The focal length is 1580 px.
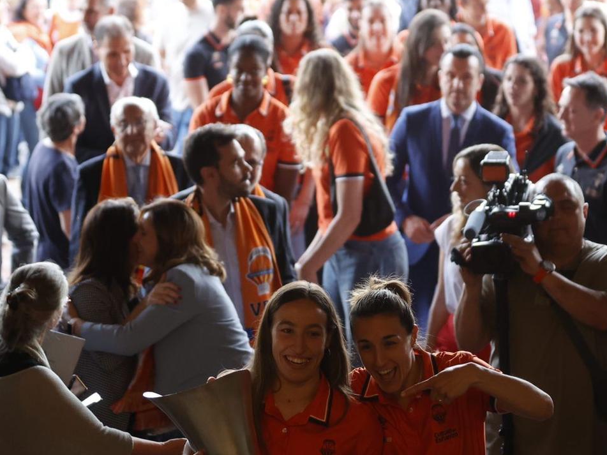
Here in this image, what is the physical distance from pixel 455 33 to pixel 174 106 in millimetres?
2018

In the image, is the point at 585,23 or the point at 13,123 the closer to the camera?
the point at 585,23

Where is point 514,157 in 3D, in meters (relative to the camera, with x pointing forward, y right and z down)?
(8.12, 1.08, -0.36)

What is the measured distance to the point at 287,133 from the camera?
797 cm

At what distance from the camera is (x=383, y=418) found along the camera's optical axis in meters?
4.13

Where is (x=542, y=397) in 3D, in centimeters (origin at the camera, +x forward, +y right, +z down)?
(423, 64, 46)

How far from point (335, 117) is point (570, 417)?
2.60m

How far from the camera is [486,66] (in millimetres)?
9648

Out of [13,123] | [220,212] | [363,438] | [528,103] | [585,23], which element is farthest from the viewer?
[13,123]

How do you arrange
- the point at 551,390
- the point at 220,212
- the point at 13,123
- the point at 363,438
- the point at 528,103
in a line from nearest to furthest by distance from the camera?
the point at 363,438 < the point at 551,390 < the point at 220,212 < the point at 528,103 < the point at 13,123

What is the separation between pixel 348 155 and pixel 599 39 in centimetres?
322

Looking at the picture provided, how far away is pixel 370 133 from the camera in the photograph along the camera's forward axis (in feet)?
24.3

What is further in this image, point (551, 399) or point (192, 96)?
point (192, 96)

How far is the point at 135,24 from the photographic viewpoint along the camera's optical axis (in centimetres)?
1133

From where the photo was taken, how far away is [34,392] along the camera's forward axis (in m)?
4.47

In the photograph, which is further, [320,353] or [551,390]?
[551,390]

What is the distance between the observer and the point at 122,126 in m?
7.26

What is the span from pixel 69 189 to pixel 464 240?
3.13 meters

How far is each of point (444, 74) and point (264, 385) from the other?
4.03 meters

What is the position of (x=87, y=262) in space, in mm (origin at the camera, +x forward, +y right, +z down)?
(5574, -766, 124)

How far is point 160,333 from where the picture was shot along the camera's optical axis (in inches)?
215

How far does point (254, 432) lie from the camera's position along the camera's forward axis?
4.00 m

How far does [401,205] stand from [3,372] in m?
3.97
